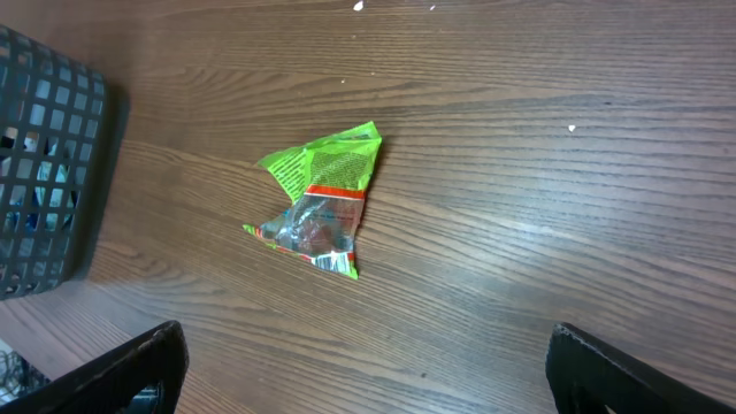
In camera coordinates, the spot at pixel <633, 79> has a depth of 30.5 centimeters.
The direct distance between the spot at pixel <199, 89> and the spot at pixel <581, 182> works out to 49.9 centimeters.
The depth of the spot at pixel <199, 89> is 53.6 centimeters.
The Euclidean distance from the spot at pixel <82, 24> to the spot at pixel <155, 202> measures 43.2 centimeters.
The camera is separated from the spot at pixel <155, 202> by 55.3 centimeters.
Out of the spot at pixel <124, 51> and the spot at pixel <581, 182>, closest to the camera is the spot at pixel <581, 182>.
